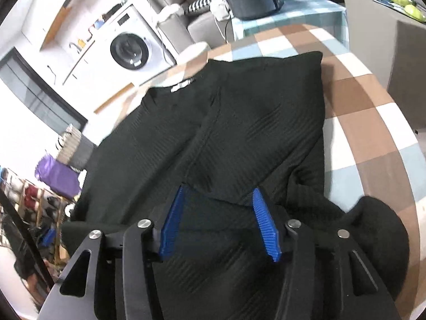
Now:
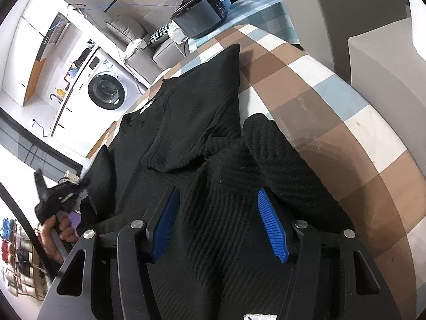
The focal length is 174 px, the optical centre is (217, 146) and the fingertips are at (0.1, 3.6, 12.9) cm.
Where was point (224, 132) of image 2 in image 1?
[307, 177]
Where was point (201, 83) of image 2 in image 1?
[269, 86]
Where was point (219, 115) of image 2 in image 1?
[304, 150]
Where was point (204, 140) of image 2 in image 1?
[285, 185]
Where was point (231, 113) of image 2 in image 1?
[318, 152]
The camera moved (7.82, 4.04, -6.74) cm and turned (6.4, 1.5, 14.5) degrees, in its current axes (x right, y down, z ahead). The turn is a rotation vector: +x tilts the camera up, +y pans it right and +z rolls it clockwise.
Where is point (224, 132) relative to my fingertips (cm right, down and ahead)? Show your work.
In image 1: (307, 177)
Lens distortion: too large to triangulate
Estimated depth ≈ 20.3 cm
Right of the camera = (x - centre x) × depth / focal length = (224 - 217) × 20.3 / 174 = 0.8 cm
Down from the camera = (y - centre y) × depth / focal length = (132 - 146) × 20.3 / 174 = -1.6 cm
Offset = (right, down, depth) - fingertips = (0.8, -1.6, 20.3) - (0.1, 3.6, 12.9) = (0.7, -5.2, 7.4) cm
Between the fingers? no
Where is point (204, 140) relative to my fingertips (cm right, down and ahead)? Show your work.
In image 1: (285, 185)
Lens distortion: small
Without the rotation = (285, 185) rotated by (-6.4, -1.5, -14.5) degrees = (292, 187)
Shift in x = 292 - 204 = 88 px
Pixels from centre = 292 - 217 = 75 px
Depth = (focal length × move right - pixels from centre × move ahead) / shift = (174 × 7.82 - 75 × (-6.74)) / 88 = (1360.68 - (-505.5)) / 88 = 1866.18 / 88 = 21.2 cm
Right of the camera = (x - centre x) × depth / focal length = (204 - 217) × 21.2 / 174 = -1.6 cm
Down from the camera = (y - centre y) × depth / focal length = (140 - 146) × 21.2 / 174 = -0.7 cm
Offset = (right, down, depth) - fingertips = (-1.6, -0.7, 21.2) - (0.1, 3.6, 12.9) = (-1.7, -4.3, 8.3) cm
Between the fingers? no
